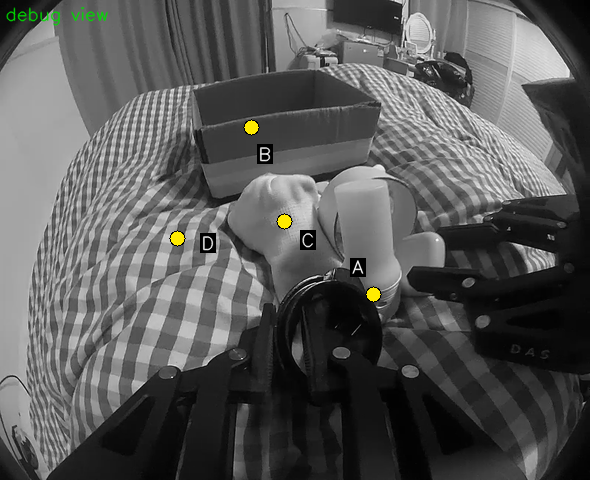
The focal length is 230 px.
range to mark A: 13 centimeters
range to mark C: 16 centimeters
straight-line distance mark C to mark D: 8 centimeters
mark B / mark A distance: 18 centimeters
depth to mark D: 16 centimeters
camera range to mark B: 19 centimeters
